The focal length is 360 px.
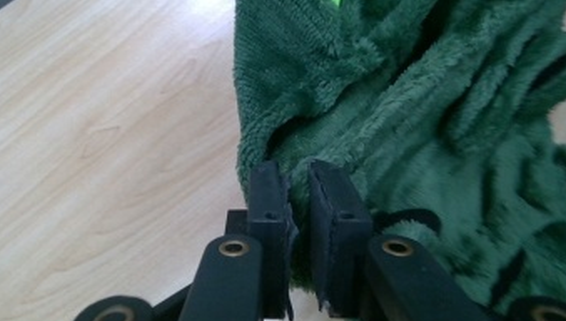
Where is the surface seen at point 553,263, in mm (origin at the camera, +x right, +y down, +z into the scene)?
(119, 45, 166)

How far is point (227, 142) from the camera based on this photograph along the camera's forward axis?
0.231m

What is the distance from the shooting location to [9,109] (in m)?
0.253

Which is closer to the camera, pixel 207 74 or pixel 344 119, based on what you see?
pixel 344 119

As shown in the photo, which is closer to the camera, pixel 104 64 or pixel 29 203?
pixel 29 203

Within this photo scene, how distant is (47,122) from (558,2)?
0.923 ft

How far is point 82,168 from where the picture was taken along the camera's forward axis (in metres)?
0.228

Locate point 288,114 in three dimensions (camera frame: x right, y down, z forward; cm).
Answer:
(0.1, -1.3, 10.0)

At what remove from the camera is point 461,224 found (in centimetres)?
15.0

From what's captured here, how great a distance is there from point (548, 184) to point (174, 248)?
0.189 m

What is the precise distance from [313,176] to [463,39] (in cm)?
6.0

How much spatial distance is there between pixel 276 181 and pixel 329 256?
0.023 metres

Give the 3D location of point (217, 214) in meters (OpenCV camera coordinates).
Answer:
(-0.038, 0.032, 0.210)

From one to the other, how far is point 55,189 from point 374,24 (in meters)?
0.214

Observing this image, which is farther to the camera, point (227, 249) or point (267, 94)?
point (267, 94)

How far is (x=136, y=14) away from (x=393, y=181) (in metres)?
0.267

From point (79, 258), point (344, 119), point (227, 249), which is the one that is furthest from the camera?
point (79, 258)

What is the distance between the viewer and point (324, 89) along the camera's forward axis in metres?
0.103

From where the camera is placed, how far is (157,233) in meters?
0.206

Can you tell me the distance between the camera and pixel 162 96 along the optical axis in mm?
251

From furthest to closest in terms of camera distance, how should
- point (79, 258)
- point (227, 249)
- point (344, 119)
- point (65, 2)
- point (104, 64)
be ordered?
point (65, 2)
point (104, 64)
point (79, 258)
point (344, 119)
point (227, 249)

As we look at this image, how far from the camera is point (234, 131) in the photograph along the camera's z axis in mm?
235

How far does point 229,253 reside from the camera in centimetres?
6.9
